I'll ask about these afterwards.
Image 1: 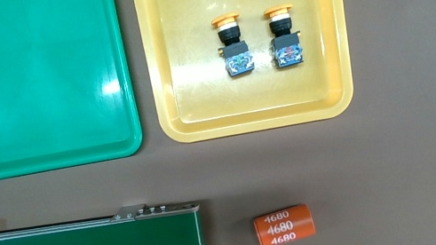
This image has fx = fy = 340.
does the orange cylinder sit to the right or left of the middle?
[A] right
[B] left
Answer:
A
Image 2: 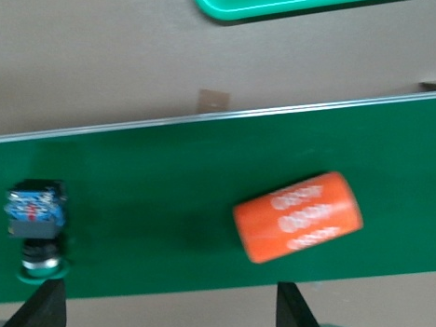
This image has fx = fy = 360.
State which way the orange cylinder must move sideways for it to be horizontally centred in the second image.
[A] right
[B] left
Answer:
B
